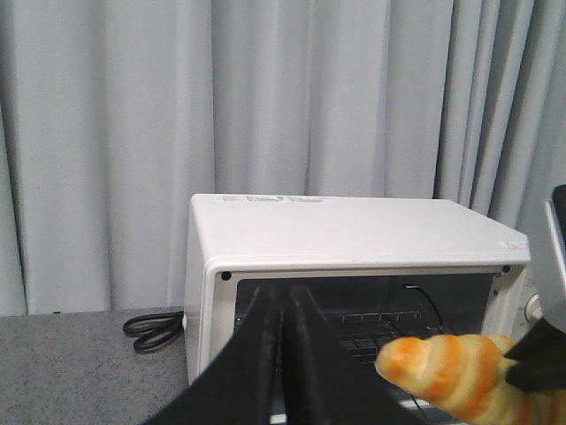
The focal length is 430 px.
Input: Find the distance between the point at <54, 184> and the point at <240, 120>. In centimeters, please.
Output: approx. 26.4cm
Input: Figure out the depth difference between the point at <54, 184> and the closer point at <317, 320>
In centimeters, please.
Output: approx. 47.6cm
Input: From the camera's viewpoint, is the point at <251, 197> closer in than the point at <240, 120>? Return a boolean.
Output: true
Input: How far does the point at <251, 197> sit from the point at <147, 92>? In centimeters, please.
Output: approx. 21.1cm
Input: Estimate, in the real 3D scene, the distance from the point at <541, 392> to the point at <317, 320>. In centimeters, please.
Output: approx. 25.2cm
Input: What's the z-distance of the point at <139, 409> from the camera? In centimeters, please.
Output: approx. 45.3cm
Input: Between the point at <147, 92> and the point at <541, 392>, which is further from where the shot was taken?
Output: the point at <147, 92>
